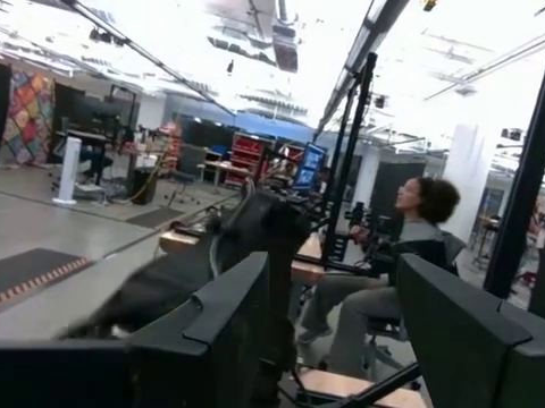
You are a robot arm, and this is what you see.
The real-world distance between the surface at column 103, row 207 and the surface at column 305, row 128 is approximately 305 cm.
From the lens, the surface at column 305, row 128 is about 549 cm away.
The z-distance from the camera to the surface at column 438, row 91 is 477 cm.
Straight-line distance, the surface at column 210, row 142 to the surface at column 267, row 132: 87 cm.
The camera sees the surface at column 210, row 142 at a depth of 566 cm.
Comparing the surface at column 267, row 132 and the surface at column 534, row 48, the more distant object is the surface at column 267, row 132.
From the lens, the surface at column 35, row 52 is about 544 cm away.
